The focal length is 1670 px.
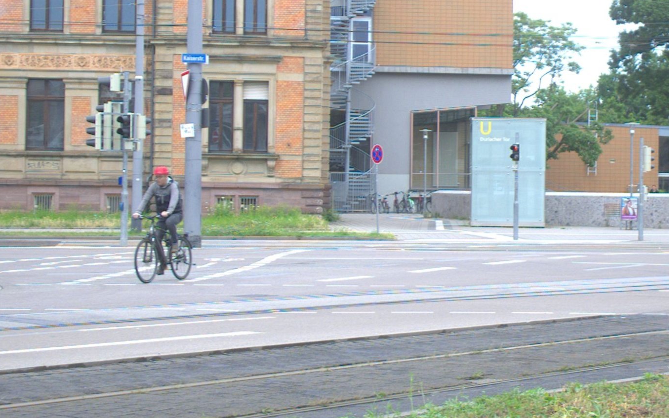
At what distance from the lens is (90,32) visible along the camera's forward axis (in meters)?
60.7

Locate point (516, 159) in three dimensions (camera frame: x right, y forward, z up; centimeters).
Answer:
(693, 6378, 186)

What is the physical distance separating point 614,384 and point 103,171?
5058 cm

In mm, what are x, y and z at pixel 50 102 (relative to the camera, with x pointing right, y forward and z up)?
(-11337, 66915, 4231)

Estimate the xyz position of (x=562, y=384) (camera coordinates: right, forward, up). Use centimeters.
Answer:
(169, 1239, -129)

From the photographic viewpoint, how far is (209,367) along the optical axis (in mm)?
13119

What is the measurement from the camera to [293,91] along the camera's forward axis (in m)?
60.4

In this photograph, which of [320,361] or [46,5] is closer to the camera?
[320,361]

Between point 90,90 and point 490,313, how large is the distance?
42.9 m

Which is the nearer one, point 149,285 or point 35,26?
point 149,285

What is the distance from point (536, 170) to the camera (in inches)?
2508

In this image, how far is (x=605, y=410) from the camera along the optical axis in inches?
371

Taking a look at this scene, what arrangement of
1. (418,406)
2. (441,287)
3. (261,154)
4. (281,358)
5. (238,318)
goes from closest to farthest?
(418,406) < (281,358) < (238,318) < (441,287) < (261,154)

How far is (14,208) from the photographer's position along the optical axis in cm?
6043

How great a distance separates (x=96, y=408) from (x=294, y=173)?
49757mm

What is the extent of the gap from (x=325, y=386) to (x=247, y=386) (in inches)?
25.2

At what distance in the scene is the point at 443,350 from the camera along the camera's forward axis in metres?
14.8

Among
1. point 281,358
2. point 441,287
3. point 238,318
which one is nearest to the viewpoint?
point 281,358

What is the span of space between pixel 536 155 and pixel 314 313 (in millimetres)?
44828

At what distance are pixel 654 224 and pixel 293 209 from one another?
12.6m

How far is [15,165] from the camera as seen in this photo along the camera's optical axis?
60518 mm

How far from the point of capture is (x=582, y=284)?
26.7 m
